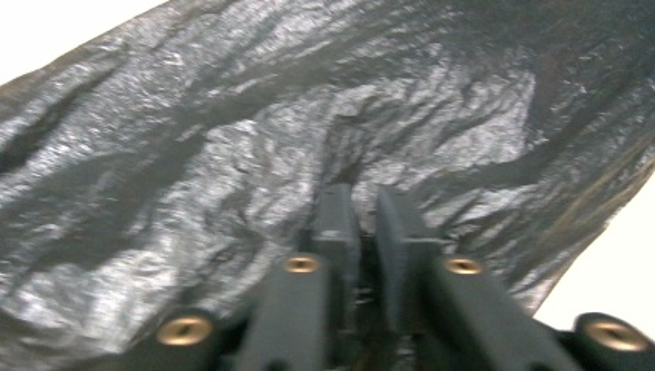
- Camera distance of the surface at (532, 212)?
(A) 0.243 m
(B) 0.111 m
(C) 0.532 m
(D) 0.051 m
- B
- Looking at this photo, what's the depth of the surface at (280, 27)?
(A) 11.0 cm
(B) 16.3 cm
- B
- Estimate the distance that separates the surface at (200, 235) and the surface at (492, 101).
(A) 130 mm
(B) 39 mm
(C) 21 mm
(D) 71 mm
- A
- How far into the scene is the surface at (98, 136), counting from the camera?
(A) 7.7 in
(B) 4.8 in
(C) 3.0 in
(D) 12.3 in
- B
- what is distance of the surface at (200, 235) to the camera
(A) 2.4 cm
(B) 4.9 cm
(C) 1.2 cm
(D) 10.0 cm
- D
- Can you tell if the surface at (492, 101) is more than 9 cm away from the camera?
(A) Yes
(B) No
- A
